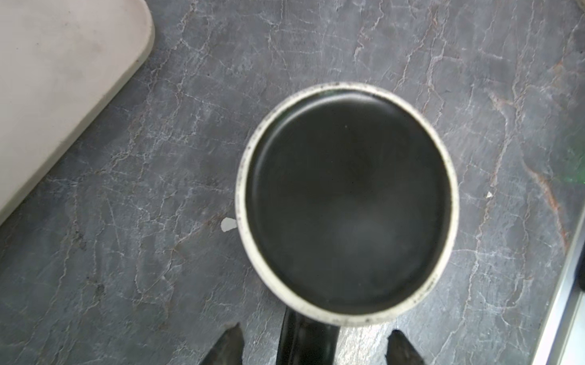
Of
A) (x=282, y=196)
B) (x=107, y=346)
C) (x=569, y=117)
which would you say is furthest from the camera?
(x=569, y=117)

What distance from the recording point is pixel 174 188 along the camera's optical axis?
7.23 inches

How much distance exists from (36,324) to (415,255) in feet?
0.69

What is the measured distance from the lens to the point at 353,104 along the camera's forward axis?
0.10 meters

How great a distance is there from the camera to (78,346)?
165 millimetres

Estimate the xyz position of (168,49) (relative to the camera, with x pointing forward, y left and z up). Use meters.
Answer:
(0.201, 0.087, 0.088)

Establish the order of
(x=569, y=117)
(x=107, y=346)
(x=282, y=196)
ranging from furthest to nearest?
(x=569, y=117)
(x=107, y=346)
(x=282, y=196)

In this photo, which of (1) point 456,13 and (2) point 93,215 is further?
(1) point 456,13

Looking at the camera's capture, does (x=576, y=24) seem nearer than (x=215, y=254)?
No

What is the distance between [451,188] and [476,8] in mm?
226

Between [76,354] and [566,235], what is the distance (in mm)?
346

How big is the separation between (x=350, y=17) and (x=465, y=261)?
198mm

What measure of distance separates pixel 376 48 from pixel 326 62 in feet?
0.14

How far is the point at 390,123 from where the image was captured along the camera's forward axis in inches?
3.73

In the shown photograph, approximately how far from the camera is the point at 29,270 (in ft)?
0.56

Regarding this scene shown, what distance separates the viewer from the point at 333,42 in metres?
0.21

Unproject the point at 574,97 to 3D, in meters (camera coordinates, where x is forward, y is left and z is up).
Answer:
(0.215, -0.249, 0.070)

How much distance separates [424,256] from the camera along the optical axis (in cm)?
8.7

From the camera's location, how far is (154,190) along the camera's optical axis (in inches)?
7.19

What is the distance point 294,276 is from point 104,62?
0.20 meters

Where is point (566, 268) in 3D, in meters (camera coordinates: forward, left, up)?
(0.187, -0.212, -0.062)

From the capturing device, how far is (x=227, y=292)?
17.4 centimetres

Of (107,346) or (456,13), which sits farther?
(456,13)
